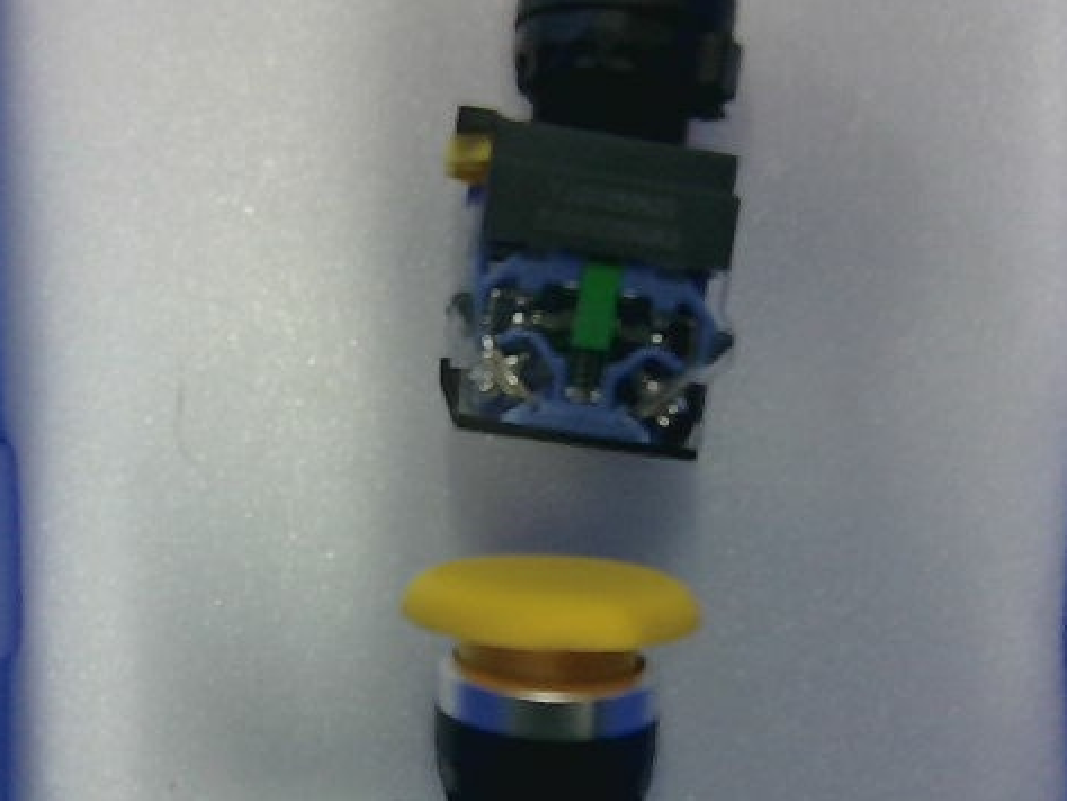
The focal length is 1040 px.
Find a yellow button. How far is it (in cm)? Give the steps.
Pixel: (503, 601)
Edge pixels: (404, 604), (696, 604)
Span in the image = 696 − 404 = 292 px
True span ≈ 4.1 cm
Depth = focal length × true span ÷ span in the image = 1040 × 4.1 ÷ 292 = 14.6 cm
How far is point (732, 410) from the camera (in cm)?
16.5
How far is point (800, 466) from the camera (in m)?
0.166
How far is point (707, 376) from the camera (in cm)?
13.9
